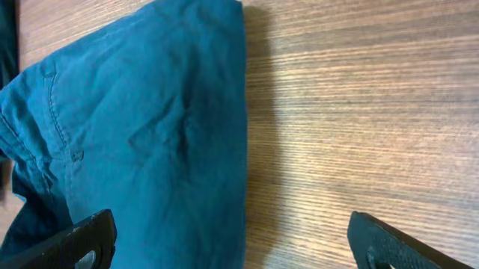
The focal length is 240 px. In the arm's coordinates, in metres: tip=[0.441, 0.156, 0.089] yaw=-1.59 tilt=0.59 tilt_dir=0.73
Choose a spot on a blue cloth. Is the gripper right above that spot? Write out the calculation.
Blue cloth: pixel (167, 116)
Spot straight below the gripper: (291, 178)
Error right in the picture ≈ -0.076 m
Error up in the picture ≈ 0.046 m
Picture right, in the arm's axes = (cos(yaw), sin(yaw)) = (cos(-1.59), sin(-1.59)) = (-0.019, -1.000)
Picture up, in the arm's axes = (-sin(yaw), cos(yaw)) = (1.000, -0.019)
Move = error right · picture right + error up · picture up = -0.076 · (-0.019, -1.000) + 0.046 · (1.000, -0.019) = (0.047, 0.075) m
Goal = tip + move = (0.441, 0.156) + (0.047, 0.075) = (0.488, 0.231) m
Distance to move = √(0.047² + 0.075²) = 0.089 m
Lined up (within 0.02 m)? 0.089 ≥ 0.02, so no
